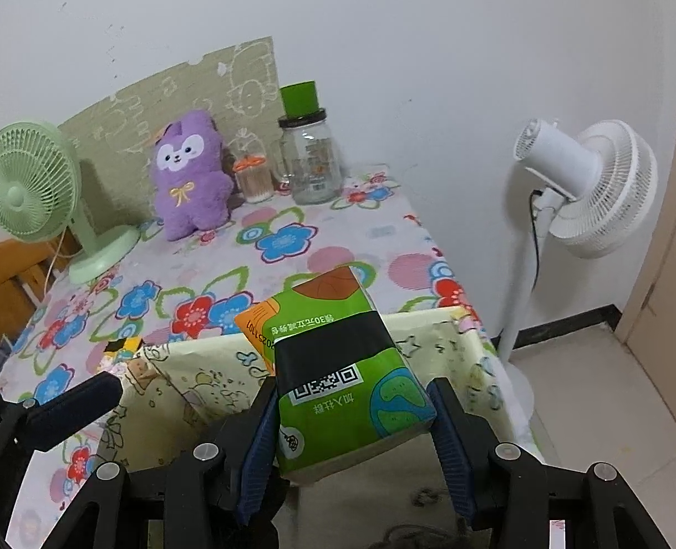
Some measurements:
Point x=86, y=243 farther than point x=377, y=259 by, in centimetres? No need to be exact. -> Point x=86, y=243 sits 14 cm further back.
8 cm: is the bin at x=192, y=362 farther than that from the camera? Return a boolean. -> true
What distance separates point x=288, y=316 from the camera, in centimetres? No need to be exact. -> Close to 12 cm.
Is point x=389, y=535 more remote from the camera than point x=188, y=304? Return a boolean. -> false
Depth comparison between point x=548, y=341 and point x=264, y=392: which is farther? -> Probably point x=548, y=341.
